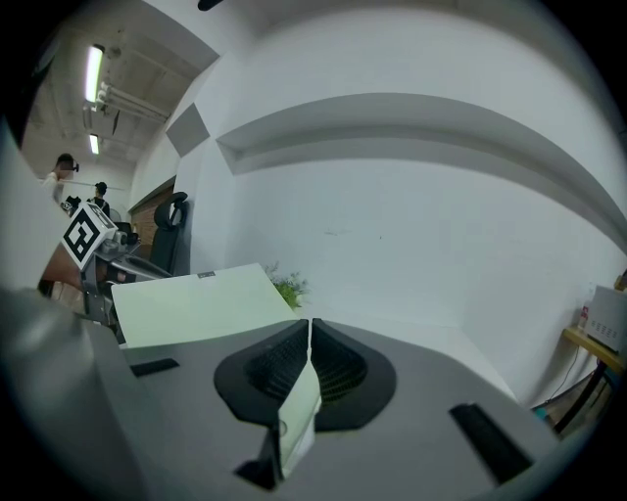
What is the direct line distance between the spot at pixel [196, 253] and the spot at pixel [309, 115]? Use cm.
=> 77.7
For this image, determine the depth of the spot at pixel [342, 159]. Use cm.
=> 51.3
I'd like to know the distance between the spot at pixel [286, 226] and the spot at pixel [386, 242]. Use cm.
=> 38.7
